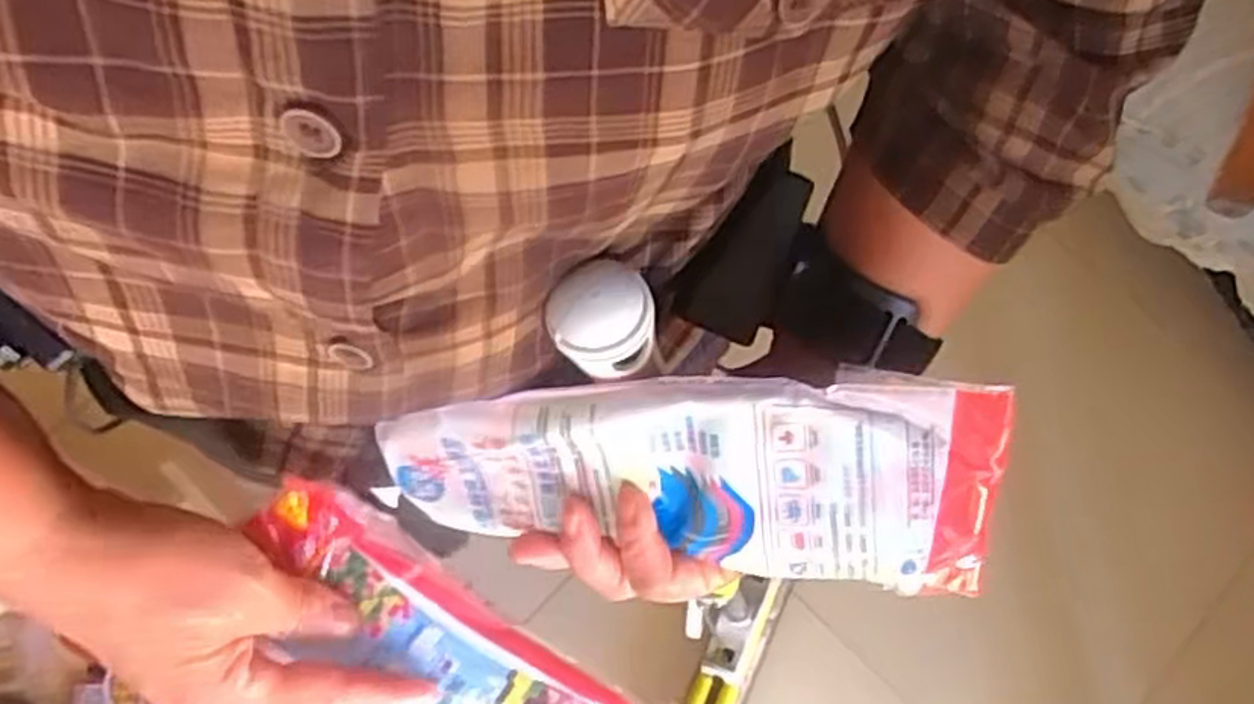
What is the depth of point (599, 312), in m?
0.311
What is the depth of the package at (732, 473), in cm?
34.7
